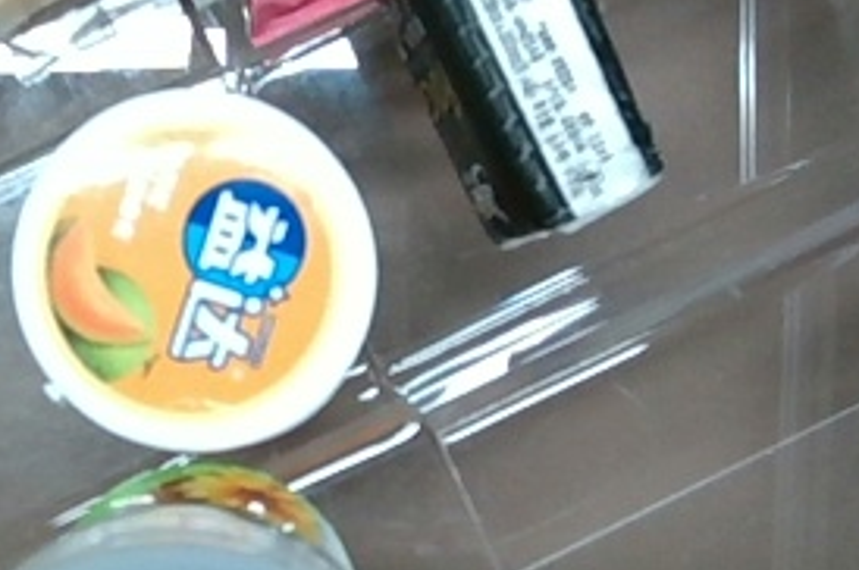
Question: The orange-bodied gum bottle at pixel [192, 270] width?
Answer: ~5.4 cm

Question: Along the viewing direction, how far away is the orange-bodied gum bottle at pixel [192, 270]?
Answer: ~17.9 cm

